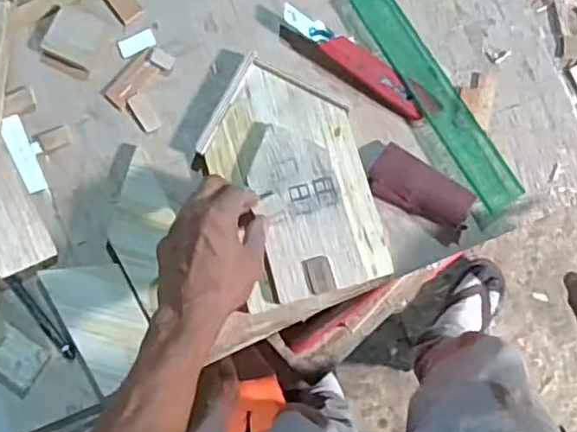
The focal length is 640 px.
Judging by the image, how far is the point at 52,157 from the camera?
63.0 cm

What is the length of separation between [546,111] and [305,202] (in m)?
0.265

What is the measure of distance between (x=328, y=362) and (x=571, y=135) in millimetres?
368

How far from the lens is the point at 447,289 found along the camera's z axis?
1.314 metres

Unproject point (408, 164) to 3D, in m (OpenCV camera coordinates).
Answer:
(0.114, -0.050, 0.618)

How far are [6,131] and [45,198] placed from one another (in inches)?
3.07

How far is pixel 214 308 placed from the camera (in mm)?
493

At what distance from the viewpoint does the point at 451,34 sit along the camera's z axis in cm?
66.0

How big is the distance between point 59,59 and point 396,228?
1.241 ft

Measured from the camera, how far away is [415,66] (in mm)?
645

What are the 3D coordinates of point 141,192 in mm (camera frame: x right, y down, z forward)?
(-141, -24, 607)

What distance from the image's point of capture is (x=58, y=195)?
62.7 centimetres

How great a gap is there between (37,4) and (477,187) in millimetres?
477

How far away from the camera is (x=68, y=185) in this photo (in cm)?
62.8

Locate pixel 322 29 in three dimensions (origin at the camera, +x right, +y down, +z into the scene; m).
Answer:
(0.032, -0.184, 0.624)

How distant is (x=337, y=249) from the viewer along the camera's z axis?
1.962 feet

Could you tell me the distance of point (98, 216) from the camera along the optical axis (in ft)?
2.027
